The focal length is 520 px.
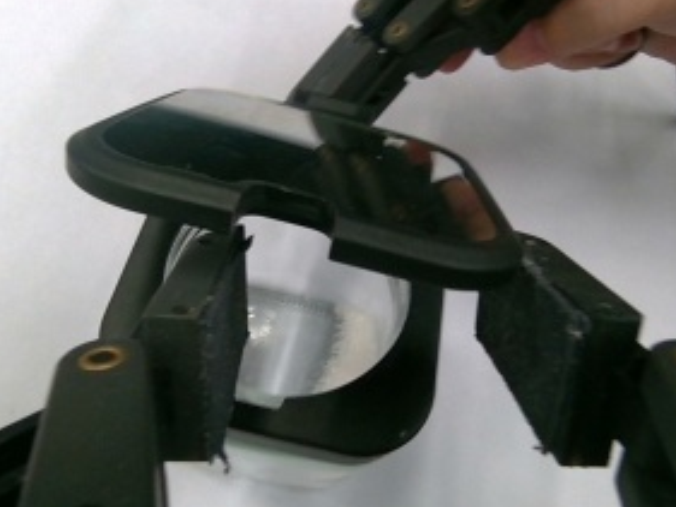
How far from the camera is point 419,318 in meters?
0.110

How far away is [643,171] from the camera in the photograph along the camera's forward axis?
0.278m

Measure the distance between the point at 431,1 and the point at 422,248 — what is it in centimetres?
11.2

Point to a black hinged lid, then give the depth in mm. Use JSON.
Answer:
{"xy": [285, 171], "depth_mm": 89}

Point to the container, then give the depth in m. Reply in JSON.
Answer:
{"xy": [321, 332], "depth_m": 0.205}

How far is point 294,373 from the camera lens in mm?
194

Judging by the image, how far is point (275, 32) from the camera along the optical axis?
0.276m

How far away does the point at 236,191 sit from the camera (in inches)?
3.18

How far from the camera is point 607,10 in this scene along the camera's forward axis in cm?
16.3

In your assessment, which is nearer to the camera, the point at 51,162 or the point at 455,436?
the point at 455,436

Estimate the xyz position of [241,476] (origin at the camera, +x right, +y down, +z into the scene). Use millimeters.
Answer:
(-33, 76, 174)

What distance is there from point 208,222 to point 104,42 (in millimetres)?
219

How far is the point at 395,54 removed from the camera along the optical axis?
0.167 metres

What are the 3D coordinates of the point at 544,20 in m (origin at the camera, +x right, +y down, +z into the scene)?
(0.066, -0.075, 0.171)

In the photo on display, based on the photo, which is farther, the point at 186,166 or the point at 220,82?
the point at 220,82

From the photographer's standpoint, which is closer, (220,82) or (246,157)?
(246,157)

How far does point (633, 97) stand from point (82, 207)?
0.296 metres

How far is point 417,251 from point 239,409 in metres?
0.043

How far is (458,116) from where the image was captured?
10.70 inches
